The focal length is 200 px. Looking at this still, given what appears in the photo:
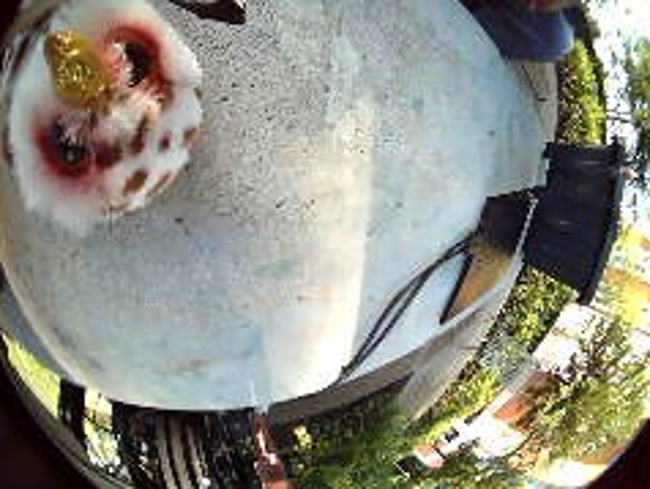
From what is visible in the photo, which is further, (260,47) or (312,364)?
(312,364)

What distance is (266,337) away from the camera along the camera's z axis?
0.185 m

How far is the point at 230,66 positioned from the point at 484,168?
0.326 metres

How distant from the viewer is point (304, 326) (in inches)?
7.79

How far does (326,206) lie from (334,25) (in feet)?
0.441

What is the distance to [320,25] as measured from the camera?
3.40 inches

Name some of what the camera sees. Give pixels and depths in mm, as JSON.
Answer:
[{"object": "grey speckled table", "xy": [348, 206], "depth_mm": 157}]

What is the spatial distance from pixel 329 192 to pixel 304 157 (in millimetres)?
32

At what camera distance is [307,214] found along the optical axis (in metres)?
0.145

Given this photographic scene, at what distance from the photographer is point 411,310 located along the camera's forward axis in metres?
0.283

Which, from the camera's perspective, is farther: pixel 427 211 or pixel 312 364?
pixel 312 364

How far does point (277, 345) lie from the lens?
0.196 metres

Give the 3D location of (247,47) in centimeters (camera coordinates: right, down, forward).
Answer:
(-5.0, -11.1, 8.0)

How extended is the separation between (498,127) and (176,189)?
40.8 centimetres

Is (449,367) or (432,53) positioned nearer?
(432,53)

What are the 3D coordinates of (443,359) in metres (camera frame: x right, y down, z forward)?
(1.419, 1.517, 2.222)

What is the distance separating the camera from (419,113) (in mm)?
148

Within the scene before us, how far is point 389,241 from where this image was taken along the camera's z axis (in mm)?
194
